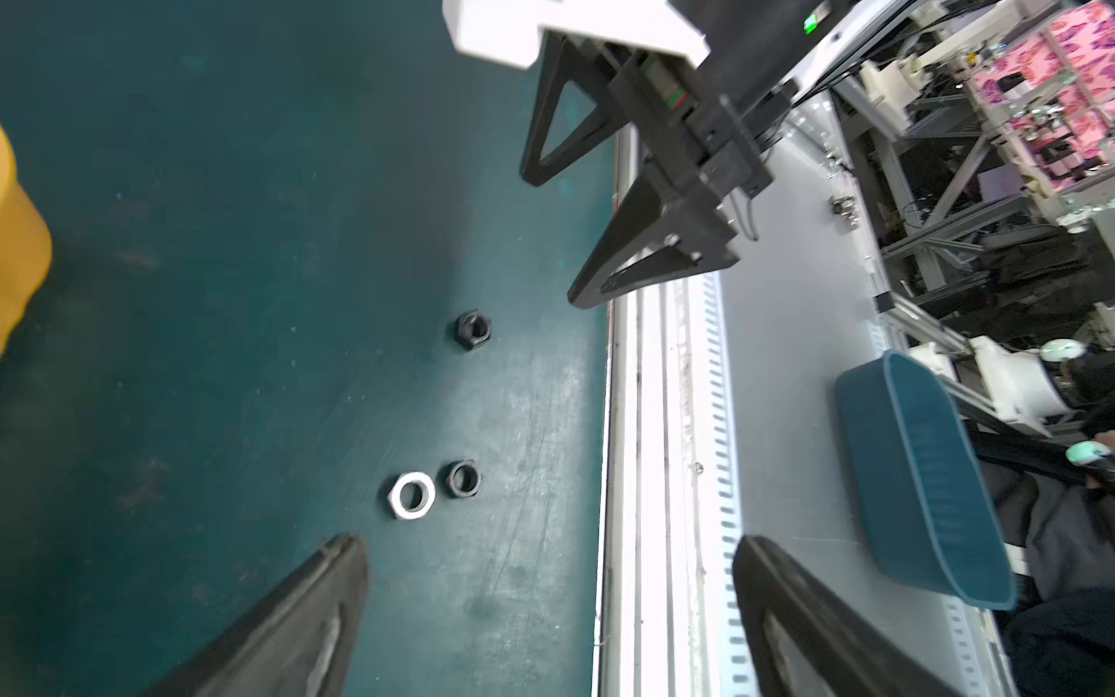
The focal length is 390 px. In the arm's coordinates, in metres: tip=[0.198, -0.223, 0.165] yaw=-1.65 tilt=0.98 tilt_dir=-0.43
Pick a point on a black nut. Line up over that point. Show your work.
Black nut: pixel (474, 325)
Spot straight below the gripper: (422, 541)
Offset right in the image ≈ 0.017 m
Offset up in the image ≈ 0.131 m
Image right, in the arm's axes = (cos(yaw), sin(yaw)) = (cos(-1.65), sin(-1.65)) = (-0.079, -0.997)
Image up, in the arm's axes = (-sin(yaw), cos(yaw)) = (0.997, -0.079)
Move = offset right × image right + offset up × image up = 0.017 × (-0.079, -0.997) + 0.131 × (0.997, -0.079) = (0.129, -0.027) m
Target = tip + move = (0.198, -0.223) + (0.129, -0.027) = (0.327, -0.250) m
Distance to move = √(0.129² + (-0.027)²) = 0.132 m
Already lined up (within 0.02 m)? 0.132 ≥ 0.02, so no
